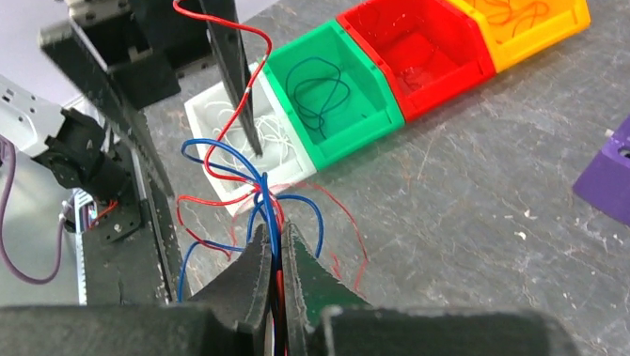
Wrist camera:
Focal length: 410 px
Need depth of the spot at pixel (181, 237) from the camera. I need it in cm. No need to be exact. 54 cm.
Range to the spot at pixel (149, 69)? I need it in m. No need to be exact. 0.27 m.
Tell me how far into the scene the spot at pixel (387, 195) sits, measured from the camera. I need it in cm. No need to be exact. 49 cm.
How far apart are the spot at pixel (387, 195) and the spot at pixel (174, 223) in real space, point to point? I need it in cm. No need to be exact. 30 cm.
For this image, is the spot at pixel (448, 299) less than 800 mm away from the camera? Yes.
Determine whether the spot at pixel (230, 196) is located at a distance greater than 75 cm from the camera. No.
